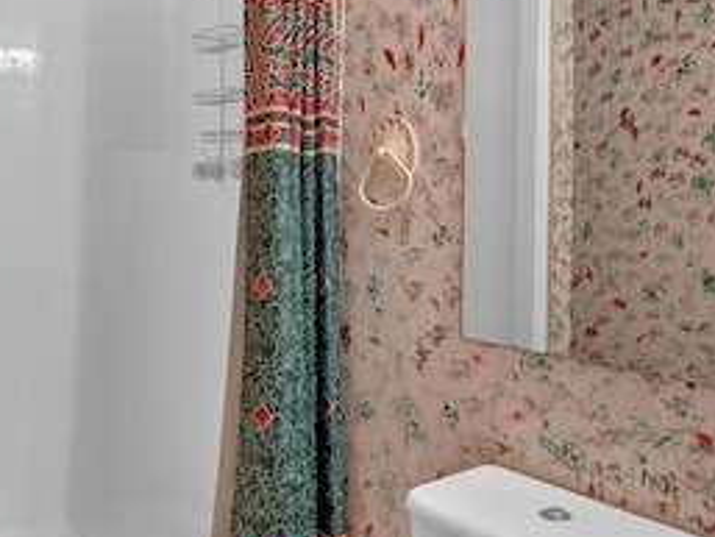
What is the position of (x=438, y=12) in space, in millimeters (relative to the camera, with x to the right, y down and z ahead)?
(179, -565, 1810)

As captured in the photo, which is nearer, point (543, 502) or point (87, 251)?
point (543, 502)

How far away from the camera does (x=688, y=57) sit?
4.49ft

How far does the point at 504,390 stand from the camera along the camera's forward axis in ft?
5.65

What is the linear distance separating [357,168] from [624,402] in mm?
873

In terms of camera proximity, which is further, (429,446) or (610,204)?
(429,446)

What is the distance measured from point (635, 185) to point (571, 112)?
0.19 m

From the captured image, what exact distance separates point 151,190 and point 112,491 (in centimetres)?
98

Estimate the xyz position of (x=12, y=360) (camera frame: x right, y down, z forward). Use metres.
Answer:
(-1.06, 0.27, 2.65)

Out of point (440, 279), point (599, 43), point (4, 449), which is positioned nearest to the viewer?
point (599, 43)

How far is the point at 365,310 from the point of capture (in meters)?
2.07

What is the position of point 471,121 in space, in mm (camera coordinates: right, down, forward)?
(239, -310, 1733)

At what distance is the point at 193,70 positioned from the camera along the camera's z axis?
2726 millimetres

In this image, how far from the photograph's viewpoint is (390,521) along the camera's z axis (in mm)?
2013

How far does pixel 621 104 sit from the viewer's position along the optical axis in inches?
57.7

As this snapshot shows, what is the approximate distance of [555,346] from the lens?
5.29 feet

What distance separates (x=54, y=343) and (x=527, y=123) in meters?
1.76

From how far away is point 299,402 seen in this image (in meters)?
2.00

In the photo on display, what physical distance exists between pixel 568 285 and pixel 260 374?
77 centimetres

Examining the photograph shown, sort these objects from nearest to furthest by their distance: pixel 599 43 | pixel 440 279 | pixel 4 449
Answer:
pixel 599 43 → pixel 440 279 → pixel 4 449

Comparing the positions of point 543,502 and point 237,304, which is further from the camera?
point 237,304

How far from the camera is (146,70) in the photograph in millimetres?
2796

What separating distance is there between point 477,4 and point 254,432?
108 centimetres
